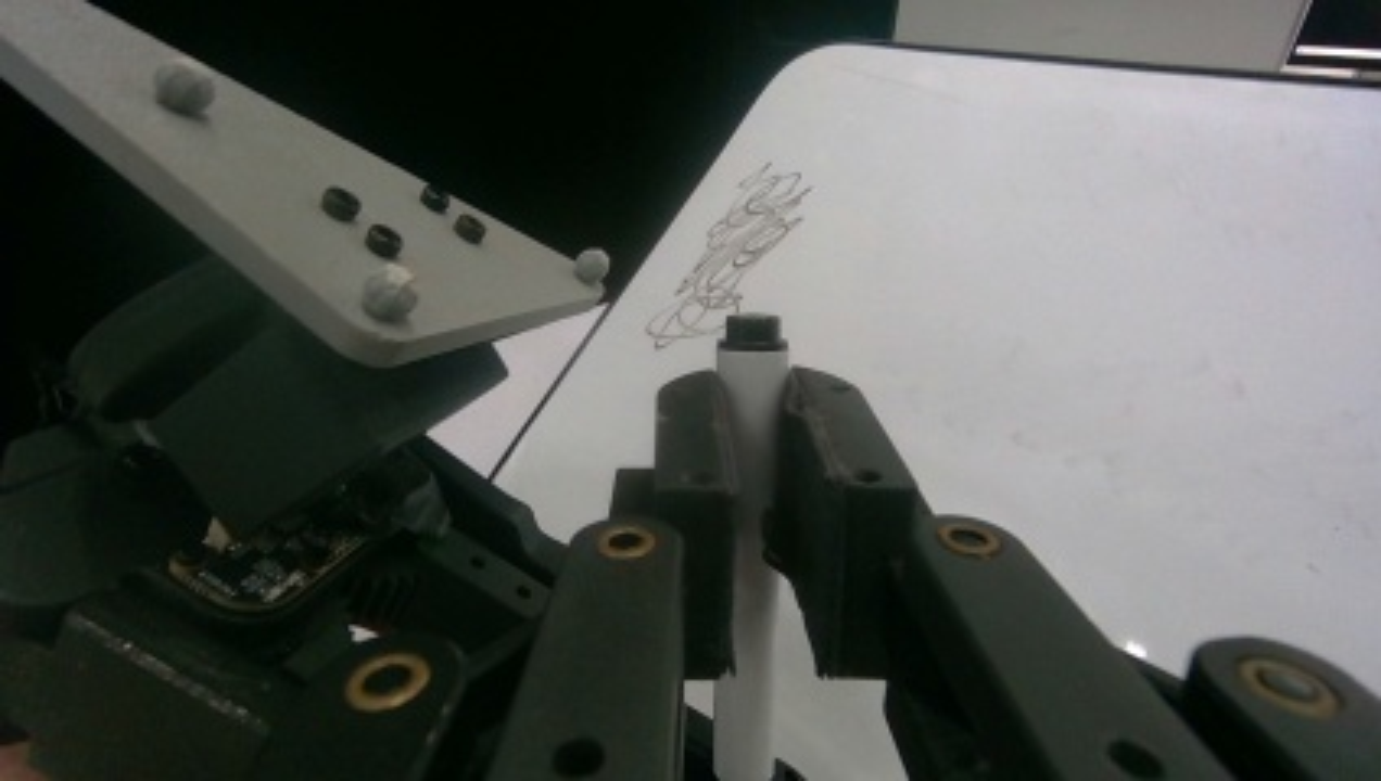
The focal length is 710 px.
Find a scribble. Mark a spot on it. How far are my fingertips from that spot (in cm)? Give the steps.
Where the fingertips would meet: pixel (745, 431), depth ≈ 11.2 cm
Scribble: pixel (760, 219), depth ≈ 32.5 cm
Ahead = object depth − fingertip depth = 32.5 − 11.2 = 21.3 cm
Right of the fingertips ≈ 2.4 cm
Down from the fingertips ≈ -8.5 cm
Total distance = √(ahead² + right² + down²) = √(21.3² + 2.4² + (-8.5)²) = 23.1 cm
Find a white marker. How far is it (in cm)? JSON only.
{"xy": [754, 366], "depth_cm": 10.9}
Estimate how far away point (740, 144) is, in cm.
35.5
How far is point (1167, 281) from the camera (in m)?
0.23
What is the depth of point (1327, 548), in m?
0.18
